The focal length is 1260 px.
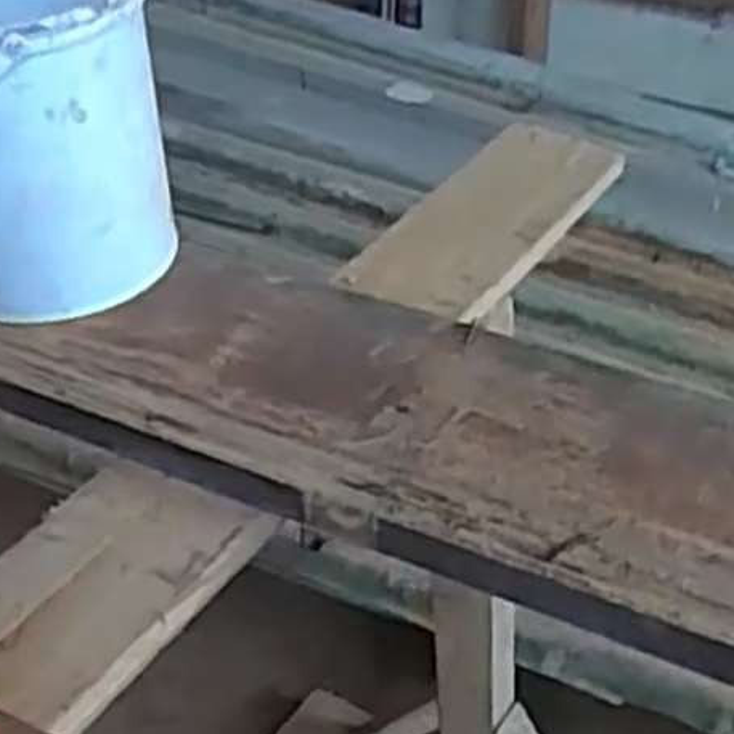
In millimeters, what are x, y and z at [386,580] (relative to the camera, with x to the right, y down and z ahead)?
(23, 254, 1477)

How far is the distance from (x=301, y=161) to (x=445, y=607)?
34.49 inches

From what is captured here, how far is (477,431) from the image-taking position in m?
0.739

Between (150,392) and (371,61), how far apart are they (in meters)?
1.301

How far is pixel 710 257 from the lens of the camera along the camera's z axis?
1.847 meters

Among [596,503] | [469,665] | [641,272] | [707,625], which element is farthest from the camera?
[641,272]

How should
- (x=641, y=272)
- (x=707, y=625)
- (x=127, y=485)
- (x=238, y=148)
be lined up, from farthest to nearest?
(x=238, y=148) → (x=641, y=272) → (x=127, y=485) → (x=707, y=625)

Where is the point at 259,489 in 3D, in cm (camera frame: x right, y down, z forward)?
(-6.2, 7.1, 72.9)

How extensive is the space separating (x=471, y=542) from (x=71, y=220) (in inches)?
13.02

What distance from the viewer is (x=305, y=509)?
714 mm

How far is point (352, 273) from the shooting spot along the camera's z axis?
93.0 cm

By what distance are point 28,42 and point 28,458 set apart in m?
1.041

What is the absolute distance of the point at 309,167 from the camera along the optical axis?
196.2cm

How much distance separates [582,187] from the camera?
1.011 m

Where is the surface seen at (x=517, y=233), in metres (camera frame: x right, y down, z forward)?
(0.113, -0.097, 0.969)

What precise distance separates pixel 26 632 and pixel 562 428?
1.062 feet

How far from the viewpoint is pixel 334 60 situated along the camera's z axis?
1.990m

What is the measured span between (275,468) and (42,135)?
0.239m

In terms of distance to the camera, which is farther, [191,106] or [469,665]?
[191,106]

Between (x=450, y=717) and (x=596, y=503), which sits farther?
(x=450, y=717)

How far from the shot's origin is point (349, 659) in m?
1.682

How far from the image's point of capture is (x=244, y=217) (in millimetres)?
1974

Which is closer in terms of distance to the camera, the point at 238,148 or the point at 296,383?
the point at 296,383
